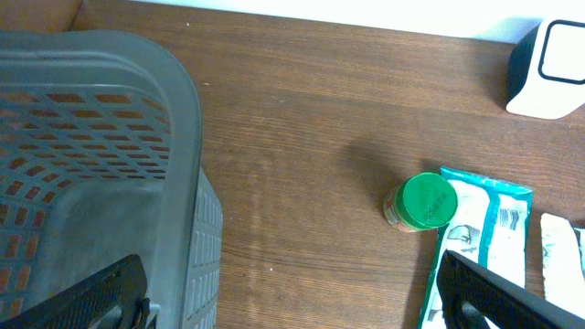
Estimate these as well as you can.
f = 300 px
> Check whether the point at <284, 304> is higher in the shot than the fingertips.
No.
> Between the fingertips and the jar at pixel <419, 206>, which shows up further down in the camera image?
The fingertips are further down in the camera image.
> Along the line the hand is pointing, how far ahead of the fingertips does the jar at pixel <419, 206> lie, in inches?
For the fingertips to be even with the jar at pixel <419, 206>, the arm must advance 8.8in.
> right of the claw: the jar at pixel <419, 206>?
Yes.
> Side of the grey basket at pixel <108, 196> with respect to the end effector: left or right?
To bring the tool in line with the grey basket at pixel <108, 196>, nudge it left.
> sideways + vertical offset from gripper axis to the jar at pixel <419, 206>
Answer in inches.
The alignment correction needed for the jar at pixel <419, 206> in gripper coordinates is 5.9in right and 5.0in down.
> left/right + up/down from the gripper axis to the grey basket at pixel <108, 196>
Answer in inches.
The sideways and vertical offset from the gripper's axis to the grey basket at pixel <108, 196> is 10.3in left and 5.9in down.
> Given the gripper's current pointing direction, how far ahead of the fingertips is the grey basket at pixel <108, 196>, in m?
Counting only the direction the gripper points, the grey basket at pixel <108, 196> is ahead of the jaw tips by 0.281m.
